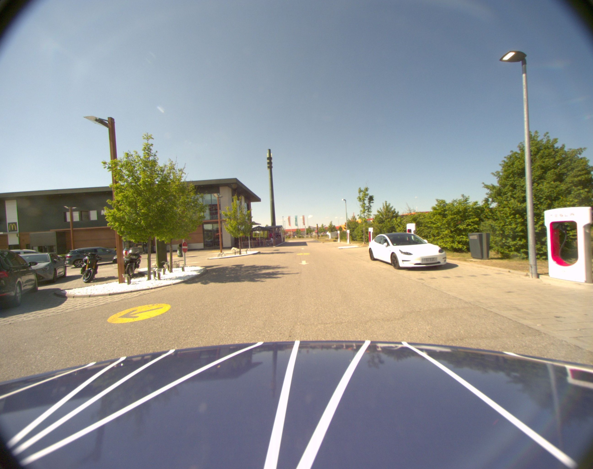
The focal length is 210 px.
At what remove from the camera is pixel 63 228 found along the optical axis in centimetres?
2950

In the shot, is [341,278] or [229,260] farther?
[229,260]

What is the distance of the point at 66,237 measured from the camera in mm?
29397

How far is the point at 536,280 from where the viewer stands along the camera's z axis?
18.4ft

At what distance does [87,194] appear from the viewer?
2849 centimetres

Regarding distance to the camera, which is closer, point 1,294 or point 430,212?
point 1,294

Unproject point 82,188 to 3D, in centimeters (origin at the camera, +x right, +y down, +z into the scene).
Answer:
(-2843, -638, 2754)

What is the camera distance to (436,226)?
40.3ft

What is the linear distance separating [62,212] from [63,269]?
2804 cm

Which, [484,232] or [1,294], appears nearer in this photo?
[1,294]

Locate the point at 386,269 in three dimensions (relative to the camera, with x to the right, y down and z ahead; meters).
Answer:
(3.94, 1.43, 9.24)

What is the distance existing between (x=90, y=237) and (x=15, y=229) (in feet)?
35.9

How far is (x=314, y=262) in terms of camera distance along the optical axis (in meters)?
11.8

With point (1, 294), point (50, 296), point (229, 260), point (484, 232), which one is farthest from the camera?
point (229, 260)

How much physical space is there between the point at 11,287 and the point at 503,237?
1597 centimetres

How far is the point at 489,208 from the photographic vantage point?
35.5ft

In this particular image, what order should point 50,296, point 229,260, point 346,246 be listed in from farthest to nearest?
point 346,246 → point 229,260 → point 50,296

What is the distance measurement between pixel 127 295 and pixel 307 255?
10838 millimetres

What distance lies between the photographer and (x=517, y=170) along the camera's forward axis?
393 inches

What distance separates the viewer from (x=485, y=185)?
12314mm

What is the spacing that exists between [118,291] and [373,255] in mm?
10653

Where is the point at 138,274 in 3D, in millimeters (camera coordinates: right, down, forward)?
(-7759, 1857, 10157)

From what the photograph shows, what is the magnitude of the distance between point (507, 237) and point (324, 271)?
7.21 metres
